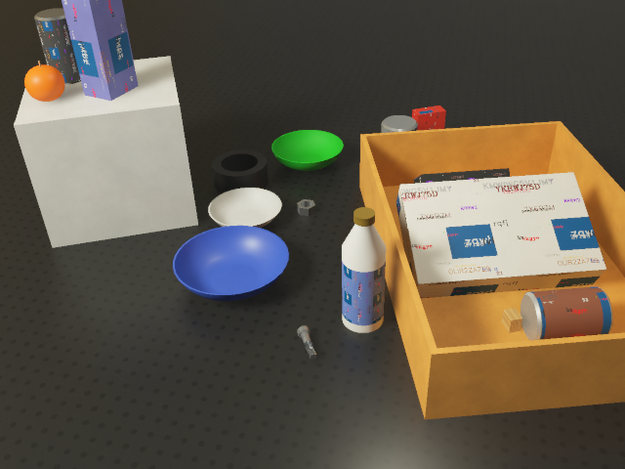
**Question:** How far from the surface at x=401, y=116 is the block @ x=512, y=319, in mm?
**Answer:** 554 millimetres

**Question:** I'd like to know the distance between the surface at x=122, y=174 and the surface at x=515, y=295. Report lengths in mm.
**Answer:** 701 millimetres

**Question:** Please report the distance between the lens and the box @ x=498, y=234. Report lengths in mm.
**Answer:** 1058 millimetres

